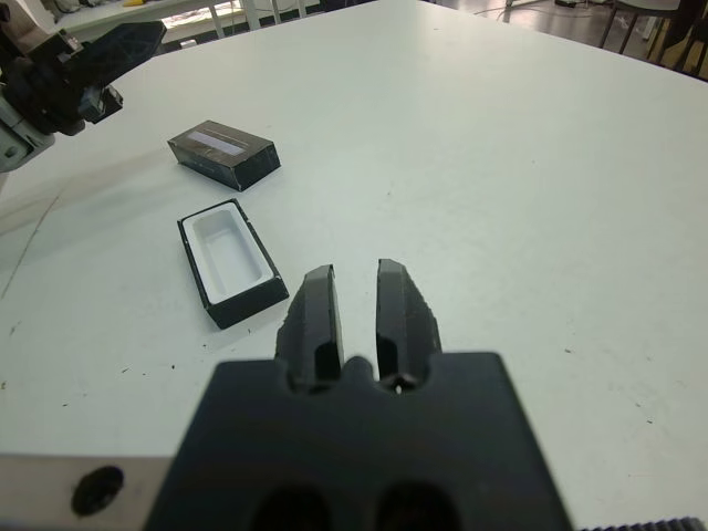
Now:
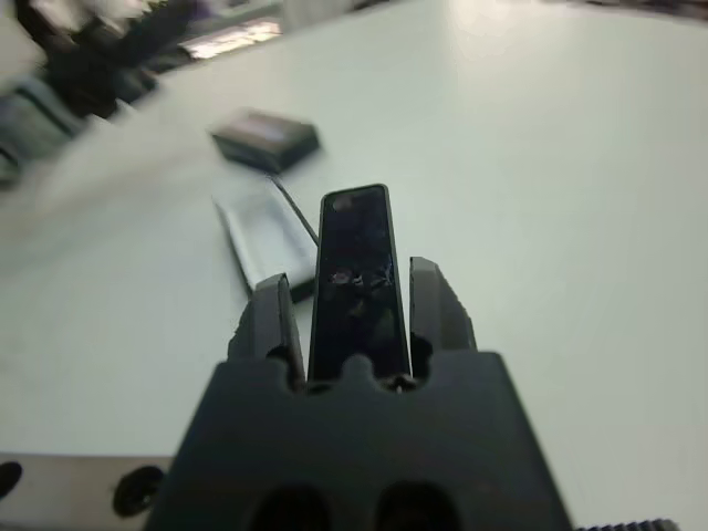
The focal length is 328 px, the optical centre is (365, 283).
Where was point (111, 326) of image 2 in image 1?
[74, 339]
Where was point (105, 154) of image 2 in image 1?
[58, 152]
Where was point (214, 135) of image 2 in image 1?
[169, 142]
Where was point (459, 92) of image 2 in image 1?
[409, 113]
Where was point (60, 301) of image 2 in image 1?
[21, 312]
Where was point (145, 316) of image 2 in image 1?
[107, 329]
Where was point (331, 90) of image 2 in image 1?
[290, 98]
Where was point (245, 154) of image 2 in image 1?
[202, 166]
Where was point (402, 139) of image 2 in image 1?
[353, 160]
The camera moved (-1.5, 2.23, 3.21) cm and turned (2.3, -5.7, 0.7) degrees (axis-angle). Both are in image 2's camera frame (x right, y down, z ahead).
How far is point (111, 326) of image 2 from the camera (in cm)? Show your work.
Match in image 1: (74, 339)
Lens distortion: small
Corrected for the turn = (74, 339) rotated by (-2.3, 5.7, -0.7) degrees = (127, 351)
Parallax in y = 351 - 326 = 25 px
Pixels from centre = 351 - 283 = 68 px
Depth = (focal length · move down - pixels from centre · move ahead) / parallax = (328 · 2.23 - 68 · 3.21) / 25 = (731.44 - 218.28) / 25 = 513.16 / 25 = 20.5 cm
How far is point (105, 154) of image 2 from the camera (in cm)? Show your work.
Match in image 1: (58, 152)
Lens distortion: too large to triangulate
Depth by eye ≈ 41.9 cm
